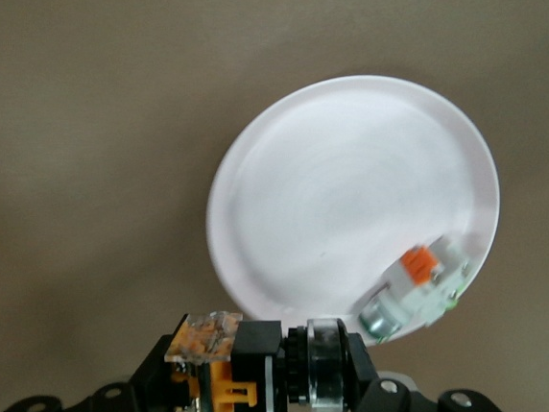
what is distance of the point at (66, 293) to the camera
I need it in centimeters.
27.4 cm

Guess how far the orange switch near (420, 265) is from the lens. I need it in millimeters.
241 mm

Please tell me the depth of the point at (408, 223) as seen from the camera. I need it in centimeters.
24.9 cm

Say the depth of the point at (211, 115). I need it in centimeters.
23.0 cm

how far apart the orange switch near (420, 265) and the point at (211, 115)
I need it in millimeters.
165 mm

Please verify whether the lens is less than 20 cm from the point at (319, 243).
no

